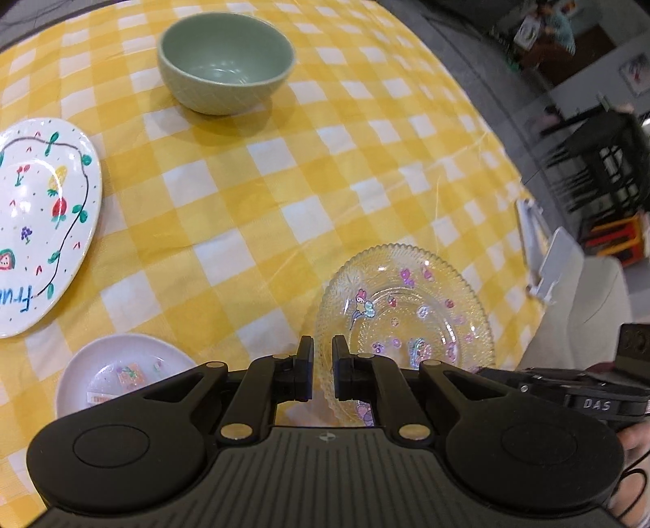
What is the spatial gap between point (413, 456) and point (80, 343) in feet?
0.55

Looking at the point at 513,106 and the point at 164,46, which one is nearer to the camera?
the point at 164,46

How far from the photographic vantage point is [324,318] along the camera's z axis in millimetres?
176

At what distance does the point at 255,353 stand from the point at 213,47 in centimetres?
22.3

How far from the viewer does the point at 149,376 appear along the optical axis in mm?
135

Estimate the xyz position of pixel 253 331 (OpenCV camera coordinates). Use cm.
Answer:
(-4.2, 3.5, 17.0)

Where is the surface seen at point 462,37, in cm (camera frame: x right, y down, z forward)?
(111.5, -192.4, 174.5)

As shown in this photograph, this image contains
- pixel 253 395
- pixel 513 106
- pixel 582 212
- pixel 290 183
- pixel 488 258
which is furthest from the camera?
pixel 582 212

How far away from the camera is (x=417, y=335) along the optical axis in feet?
0.66

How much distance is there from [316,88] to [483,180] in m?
0.23

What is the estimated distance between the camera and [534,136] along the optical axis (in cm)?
174.9

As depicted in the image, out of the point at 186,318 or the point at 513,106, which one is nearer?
the point at 186,318

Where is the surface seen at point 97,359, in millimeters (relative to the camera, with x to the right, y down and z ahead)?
(-120, 46, 121)

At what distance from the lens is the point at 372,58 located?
11.69 inches

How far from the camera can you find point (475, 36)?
1996 millimetres

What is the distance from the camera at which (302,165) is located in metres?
0.21

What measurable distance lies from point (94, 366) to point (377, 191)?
0.23 m

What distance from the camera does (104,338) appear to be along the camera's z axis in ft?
0.40

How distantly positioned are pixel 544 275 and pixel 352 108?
30.0 cm

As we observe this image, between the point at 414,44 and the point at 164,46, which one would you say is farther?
the point at 414,44

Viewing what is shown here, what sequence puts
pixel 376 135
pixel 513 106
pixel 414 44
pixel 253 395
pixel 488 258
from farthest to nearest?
pixel 513 106 > pixel 414 44 > pixel 488 258 > pixel 376 135 > pixel 253 395

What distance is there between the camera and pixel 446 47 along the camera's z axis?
57.01 inches

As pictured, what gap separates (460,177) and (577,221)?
2383mm
